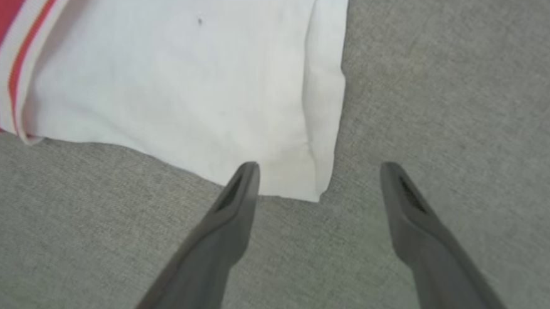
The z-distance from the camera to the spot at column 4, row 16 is 126 mm.
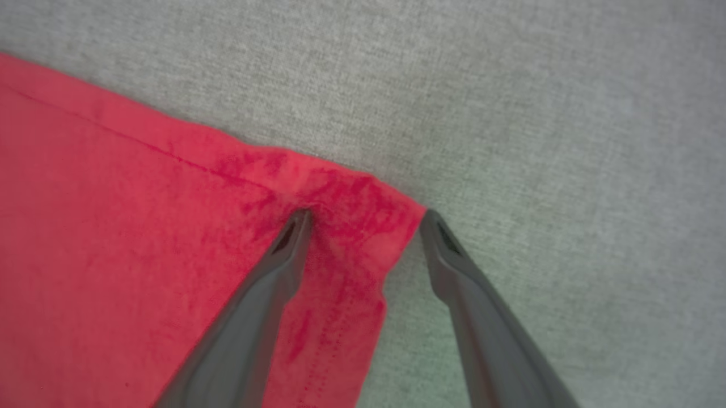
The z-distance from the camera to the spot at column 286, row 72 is 89 mm.
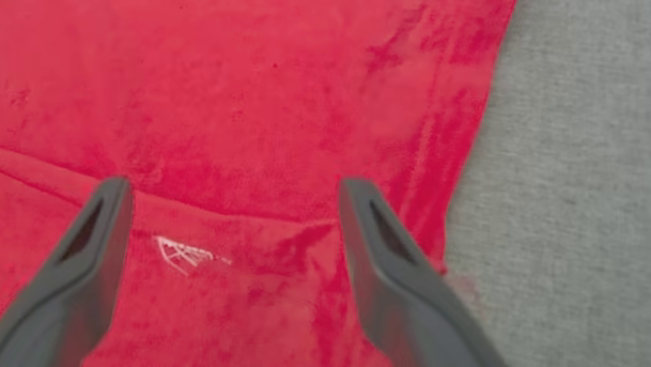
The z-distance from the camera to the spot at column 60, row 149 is 184 mm.
